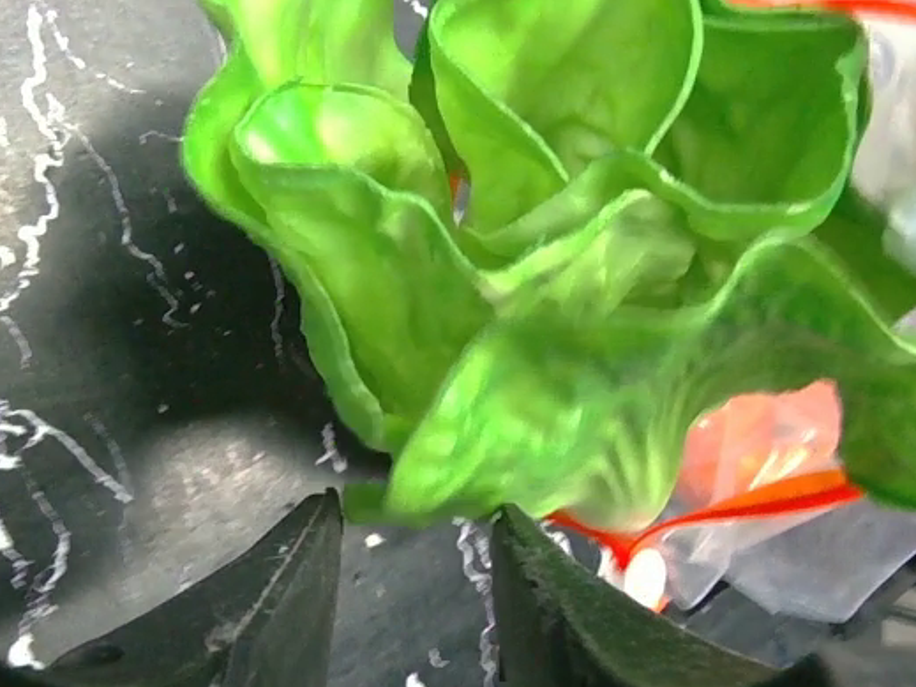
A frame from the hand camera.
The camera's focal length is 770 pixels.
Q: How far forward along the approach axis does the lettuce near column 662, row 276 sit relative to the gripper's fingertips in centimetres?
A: 1.2cm
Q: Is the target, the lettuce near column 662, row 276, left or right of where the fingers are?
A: right
